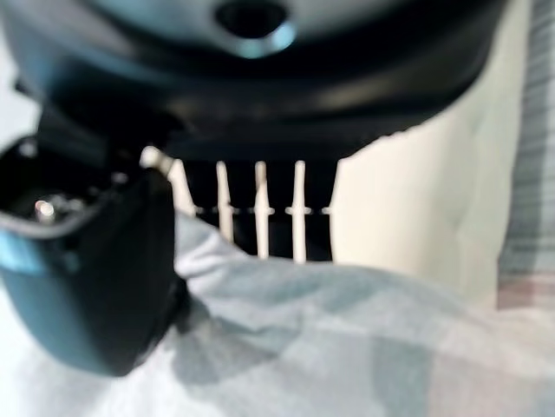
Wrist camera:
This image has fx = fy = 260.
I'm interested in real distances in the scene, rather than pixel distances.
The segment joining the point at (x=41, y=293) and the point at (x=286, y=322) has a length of 86 mm.
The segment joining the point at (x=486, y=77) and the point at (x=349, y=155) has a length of 609 mm.
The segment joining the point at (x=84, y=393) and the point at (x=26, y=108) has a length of 637 mm.
